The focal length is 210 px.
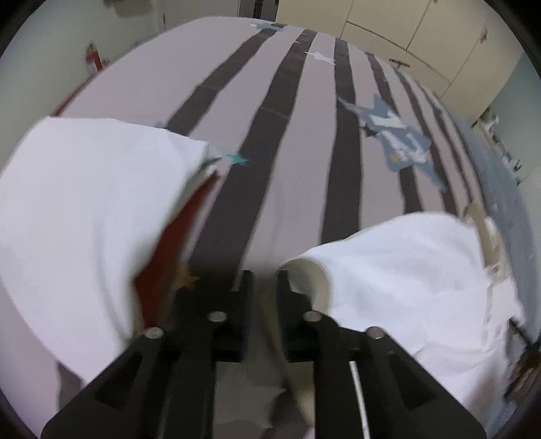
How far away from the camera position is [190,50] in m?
0.287

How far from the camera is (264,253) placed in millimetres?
159

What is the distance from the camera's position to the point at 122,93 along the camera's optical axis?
21.9 cm

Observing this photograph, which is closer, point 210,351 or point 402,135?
point 210,351

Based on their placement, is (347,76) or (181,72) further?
(347,76)

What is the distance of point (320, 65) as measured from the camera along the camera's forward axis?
311 millimetres

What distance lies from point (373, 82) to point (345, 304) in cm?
43.9

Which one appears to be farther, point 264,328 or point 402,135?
point 402,135

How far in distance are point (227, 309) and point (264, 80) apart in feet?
0.983

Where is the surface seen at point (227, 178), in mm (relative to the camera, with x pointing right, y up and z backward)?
(-34, 38, -181)

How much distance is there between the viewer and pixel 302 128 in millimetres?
222

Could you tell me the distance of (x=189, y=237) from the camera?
0.155 m

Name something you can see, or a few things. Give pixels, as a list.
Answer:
- beige-trimmed sleeve cuff (314, 280)

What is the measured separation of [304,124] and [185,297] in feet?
0.722

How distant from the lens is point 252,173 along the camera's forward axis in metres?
0.187

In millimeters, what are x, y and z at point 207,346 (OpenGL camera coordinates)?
(-21, -45, -63)

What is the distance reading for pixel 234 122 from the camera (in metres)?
0.211

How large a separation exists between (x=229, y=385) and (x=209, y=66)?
408 mm
